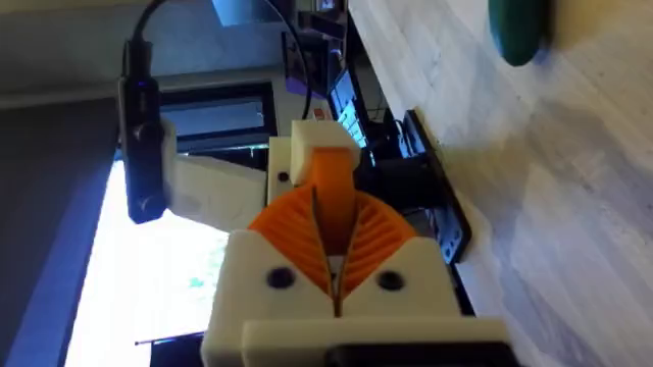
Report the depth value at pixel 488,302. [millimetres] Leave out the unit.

367

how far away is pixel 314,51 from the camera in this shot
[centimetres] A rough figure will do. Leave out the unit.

180

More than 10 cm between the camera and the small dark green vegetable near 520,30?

yes

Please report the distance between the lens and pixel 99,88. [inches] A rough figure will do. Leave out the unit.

155

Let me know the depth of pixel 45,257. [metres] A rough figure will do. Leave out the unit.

2.65

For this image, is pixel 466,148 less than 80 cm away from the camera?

yes

